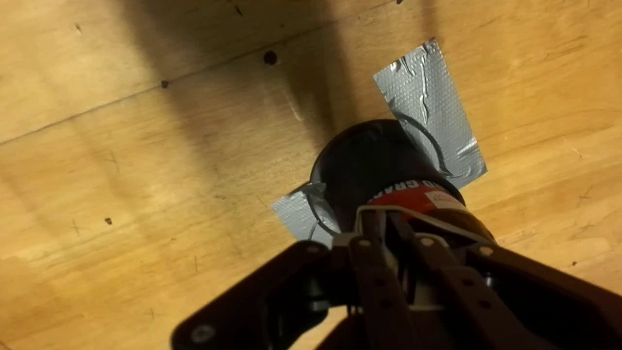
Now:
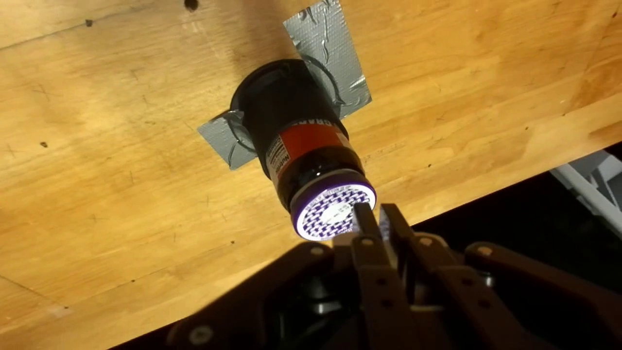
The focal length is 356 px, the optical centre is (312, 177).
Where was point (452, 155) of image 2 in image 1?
[607, 250]
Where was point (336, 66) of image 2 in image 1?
[439, 127]
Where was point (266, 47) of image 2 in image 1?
[353, 106]
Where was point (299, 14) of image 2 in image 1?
[392, 65]
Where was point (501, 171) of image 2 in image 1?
out of view
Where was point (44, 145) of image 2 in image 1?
[109, 221]
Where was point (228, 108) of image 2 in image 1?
[308, 179]
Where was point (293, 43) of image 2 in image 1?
[385, 99]
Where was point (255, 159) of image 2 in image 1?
hidden
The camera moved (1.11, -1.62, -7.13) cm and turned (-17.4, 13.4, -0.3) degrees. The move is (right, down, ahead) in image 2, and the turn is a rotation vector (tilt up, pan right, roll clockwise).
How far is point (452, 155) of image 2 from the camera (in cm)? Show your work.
Match in image 1: (607, 250)
Lens distortion: small
With the camera's turn undone = (607, 250) rotated by (17.4, -13.4, 0.3) degrees = (484, 139)
Disparity in x = 484 - 452 = 32 px
Pixels from centre = 484 - 312 = 172 px
Depth = (focal length * move right - pixels from centre * move ahead) / disparity = (356 * 1.11 - 172 * (-7.13)) / 32 = (395.16 - (-1226.36)) / 32 = 1621.52 / 32 = 50.7 cm
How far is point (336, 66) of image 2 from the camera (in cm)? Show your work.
Match in image 1: (439, 127)
Lens distortion: small
With the camera's turn undone = (439, 127) rotated by (17.4, -13.4, 0.3) degrees = (358, 15)
Disparity in y = 15 - 66 = -51 px
Pixels from centre = 15 - 177 = -162 px
Depth = (focal length * move down - pixels from centre * move ahead) / disparity = (356 * (-1.62) - (-162) * (-7.13)) / (-51) = (-576.72 - 1155.06) / (-51) = -1731.78 / (-51) = 34.0 cm
